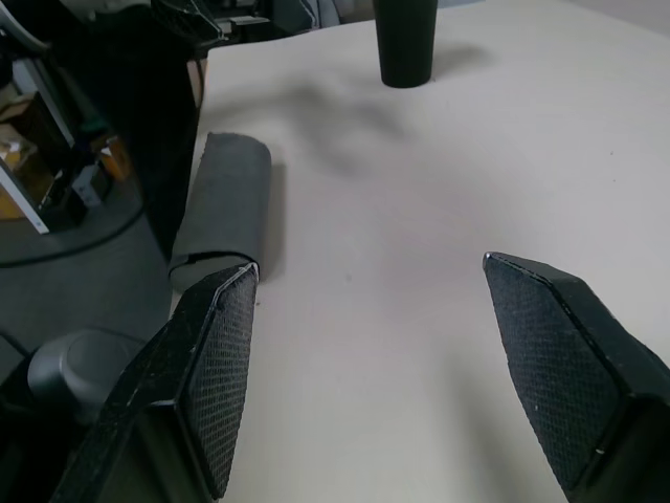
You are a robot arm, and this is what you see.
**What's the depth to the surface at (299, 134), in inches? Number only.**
15.6

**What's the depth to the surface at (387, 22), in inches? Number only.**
15.5

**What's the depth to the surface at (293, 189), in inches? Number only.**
13.1

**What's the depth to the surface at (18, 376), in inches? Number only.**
15.3

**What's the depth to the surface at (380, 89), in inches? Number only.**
17.6

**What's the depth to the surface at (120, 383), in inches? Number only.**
2.4

